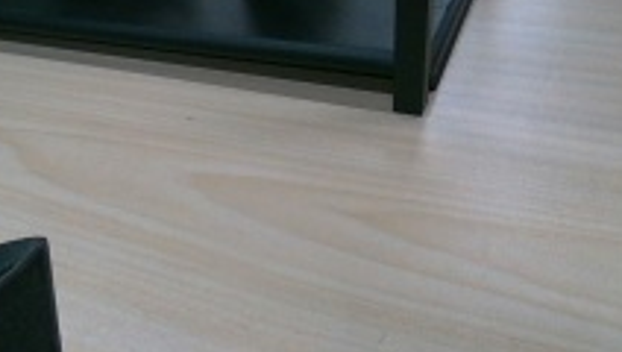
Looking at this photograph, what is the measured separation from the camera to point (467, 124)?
0.21 metres

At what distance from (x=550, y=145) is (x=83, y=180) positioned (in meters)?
0.15

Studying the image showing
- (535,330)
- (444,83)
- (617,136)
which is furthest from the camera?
(444,83)

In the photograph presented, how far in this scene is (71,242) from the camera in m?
0.18

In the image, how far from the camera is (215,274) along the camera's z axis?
0.17 metres

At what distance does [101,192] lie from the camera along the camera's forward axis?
19.5cm

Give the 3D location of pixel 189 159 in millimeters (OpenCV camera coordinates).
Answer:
(-39, -5, 205)

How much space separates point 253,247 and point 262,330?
2.8cm

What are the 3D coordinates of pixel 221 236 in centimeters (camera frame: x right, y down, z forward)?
(-2.5, 1.7, 17.8)

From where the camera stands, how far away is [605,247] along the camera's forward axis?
167 mm

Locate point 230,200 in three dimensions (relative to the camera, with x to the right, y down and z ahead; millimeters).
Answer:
(-24, 8, 189)

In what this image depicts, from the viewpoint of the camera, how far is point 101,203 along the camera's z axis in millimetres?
190

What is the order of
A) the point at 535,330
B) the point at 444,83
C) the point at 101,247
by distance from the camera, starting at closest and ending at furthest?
the point at 535,330
the point at 101,247
the point at 444,83

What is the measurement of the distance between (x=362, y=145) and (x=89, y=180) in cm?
8.7

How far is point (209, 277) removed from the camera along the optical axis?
166mm

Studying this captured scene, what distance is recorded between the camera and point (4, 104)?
0.778 ft

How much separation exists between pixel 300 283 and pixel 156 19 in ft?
0.50

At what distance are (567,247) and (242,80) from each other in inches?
5.13

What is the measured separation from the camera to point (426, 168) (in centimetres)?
19.6

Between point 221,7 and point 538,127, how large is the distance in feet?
0.46

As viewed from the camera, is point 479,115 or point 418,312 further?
point 479,115

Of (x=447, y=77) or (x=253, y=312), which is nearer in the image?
(x=253, y=312)

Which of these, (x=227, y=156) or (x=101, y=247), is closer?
(x=101, y=247)
